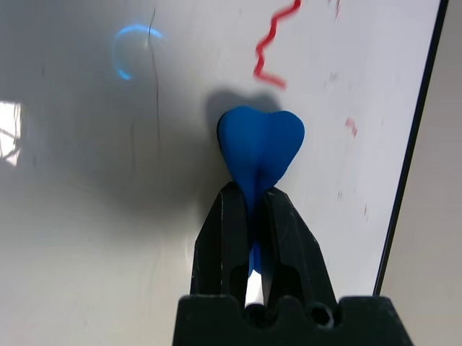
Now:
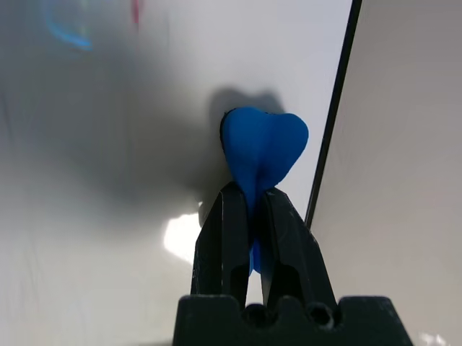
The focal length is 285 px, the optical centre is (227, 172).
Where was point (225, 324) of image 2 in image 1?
on the gripper
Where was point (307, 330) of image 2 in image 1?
on the gripper
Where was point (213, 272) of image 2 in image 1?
on the gripper
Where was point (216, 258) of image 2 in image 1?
on the gripper
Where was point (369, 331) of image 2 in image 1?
on the gripper
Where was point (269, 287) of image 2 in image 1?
on the gripper
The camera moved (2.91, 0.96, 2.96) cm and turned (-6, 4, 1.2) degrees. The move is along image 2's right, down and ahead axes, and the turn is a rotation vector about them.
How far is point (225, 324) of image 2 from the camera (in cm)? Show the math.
In image 1: it moves with the camera, so can't triangulate
Estimated depth ≈ 5.6 cm
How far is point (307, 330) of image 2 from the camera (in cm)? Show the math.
In image 1: it moves with the camera, so can't triangulate
Estimated depth ≈ 5.6 cm
